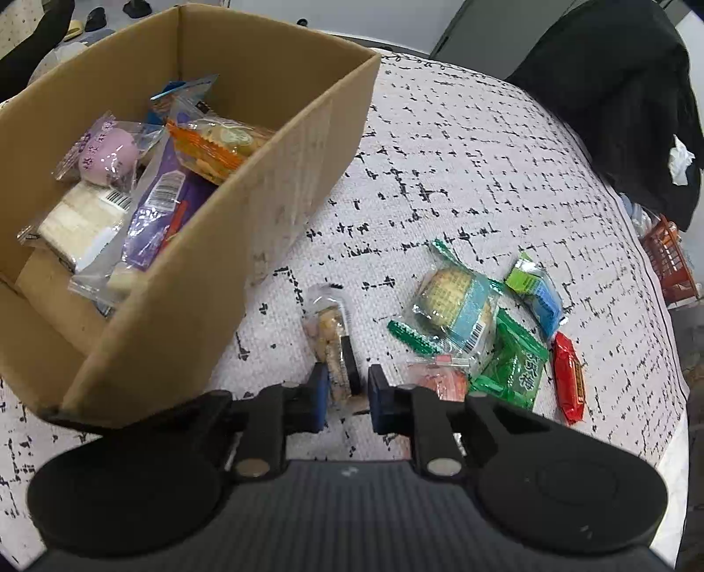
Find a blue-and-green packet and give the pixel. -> (537, 295)
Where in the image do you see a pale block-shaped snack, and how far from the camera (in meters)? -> (82, 220), 0.132 m
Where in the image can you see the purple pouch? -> (154, 216)
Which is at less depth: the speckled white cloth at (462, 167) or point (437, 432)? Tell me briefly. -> That would be point (437, 432).
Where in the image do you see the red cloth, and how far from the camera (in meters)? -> I can't find the red cloth in this picture.
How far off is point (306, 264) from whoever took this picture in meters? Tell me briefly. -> That's 0.194 m.
